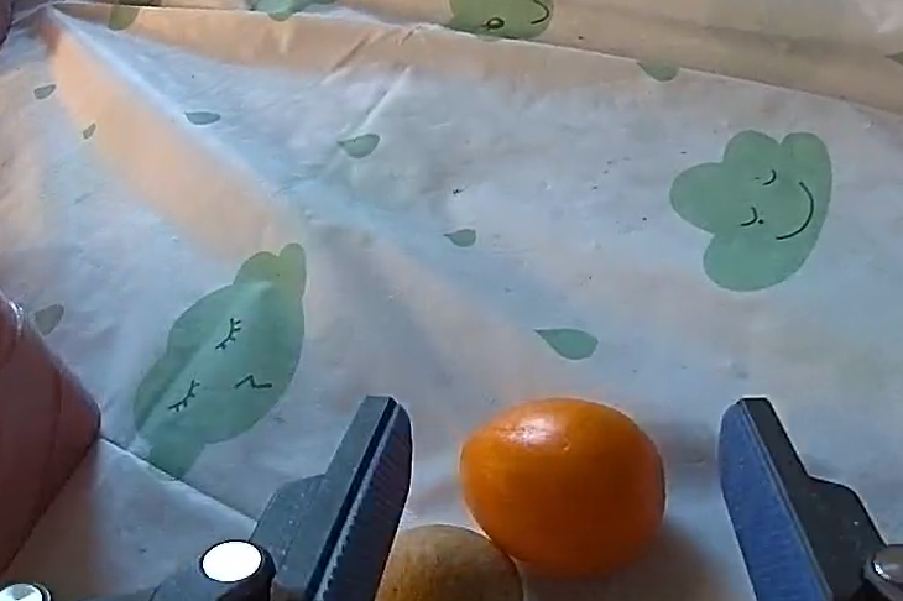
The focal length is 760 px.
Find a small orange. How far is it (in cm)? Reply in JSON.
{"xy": [562, 479], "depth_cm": 12.4}
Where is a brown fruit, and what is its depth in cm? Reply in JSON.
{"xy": [452, 590], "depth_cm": 11.8}
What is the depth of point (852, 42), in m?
0.234
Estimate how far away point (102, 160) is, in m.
0.250
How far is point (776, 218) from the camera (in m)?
0.202
